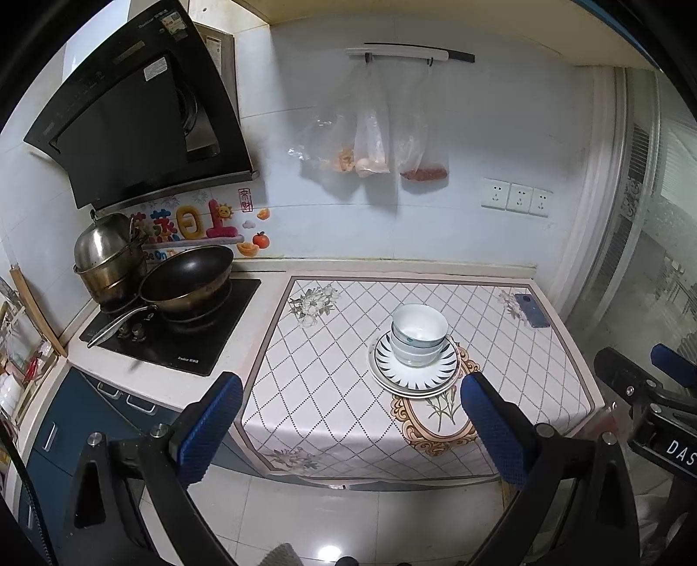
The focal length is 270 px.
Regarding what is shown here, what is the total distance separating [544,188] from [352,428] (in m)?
0.911

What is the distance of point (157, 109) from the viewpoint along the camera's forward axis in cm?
39.4

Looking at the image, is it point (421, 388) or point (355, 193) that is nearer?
point (421, 388)

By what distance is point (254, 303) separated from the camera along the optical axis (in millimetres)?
799

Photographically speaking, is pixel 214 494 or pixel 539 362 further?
pixel 214 494

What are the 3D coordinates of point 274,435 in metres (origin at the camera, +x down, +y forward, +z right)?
(0.296, 0.489, -0.160)

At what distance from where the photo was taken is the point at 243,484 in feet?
3.142

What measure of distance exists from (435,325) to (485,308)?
12.03 inches

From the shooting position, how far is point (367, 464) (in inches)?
20.82

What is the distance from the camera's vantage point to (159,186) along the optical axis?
2.202 feet

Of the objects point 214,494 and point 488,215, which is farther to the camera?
point 214,494

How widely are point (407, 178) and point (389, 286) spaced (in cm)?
34.3

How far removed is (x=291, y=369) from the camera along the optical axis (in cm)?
59.9

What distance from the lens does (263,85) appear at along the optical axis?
1.832 feet

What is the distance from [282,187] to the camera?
769 millimetres

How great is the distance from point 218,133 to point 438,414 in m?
0.850

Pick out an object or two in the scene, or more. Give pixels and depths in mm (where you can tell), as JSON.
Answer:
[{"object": "diamond-patterned cloth", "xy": [330, 392], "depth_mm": 550}, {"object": "black cooktop", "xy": [174, 335], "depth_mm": 671}, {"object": "stacked bowls", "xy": [419, 333]}, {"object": "table", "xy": [566, 348], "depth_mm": 591}, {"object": "blue phone", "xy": [531, 310], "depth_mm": 732}, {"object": "dark wok", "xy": [187, 278], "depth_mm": 788}]

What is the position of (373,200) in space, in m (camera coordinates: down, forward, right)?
(-0.284, 0.780, 0.069)
